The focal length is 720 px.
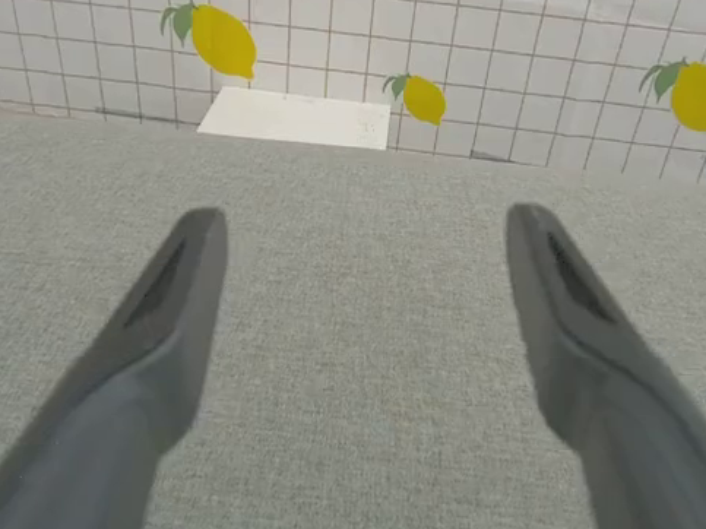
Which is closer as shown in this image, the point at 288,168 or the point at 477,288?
the point at 477,288

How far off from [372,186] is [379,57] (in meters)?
0.545

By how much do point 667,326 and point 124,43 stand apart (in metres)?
0.787

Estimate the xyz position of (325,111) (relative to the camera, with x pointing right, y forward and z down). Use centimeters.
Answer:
(-3.6, 88.5, -19.4)

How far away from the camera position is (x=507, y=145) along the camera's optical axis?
0.919 meters

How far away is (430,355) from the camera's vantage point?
27.2cm

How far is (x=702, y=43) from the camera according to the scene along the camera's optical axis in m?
0.818

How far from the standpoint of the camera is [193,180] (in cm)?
35.8

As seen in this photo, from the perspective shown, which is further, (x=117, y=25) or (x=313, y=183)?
(x=117, y=25)

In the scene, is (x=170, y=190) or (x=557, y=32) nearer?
(x=170, y=190)

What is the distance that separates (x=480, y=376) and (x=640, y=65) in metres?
0.706

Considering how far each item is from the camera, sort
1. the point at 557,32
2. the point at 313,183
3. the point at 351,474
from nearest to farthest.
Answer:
the point at 351,474 → the point at 313,183 → the point at 557,32

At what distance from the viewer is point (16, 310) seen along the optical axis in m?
0.277

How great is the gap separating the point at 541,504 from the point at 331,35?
72.5 cm

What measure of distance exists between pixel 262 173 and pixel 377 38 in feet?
1.760

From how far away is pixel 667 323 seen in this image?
296mm

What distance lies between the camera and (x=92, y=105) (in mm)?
938

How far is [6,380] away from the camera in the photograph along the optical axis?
25.0 cm

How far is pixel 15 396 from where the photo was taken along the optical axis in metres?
0.245

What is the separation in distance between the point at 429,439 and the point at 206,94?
0.767 meters

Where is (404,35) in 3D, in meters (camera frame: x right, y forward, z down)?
(0.061, 0.844, -0.279)

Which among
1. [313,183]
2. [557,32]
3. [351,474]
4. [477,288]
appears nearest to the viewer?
[351,474]

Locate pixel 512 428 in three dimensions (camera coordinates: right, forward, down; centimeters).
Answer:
(5.3, 24.7, 5.4)
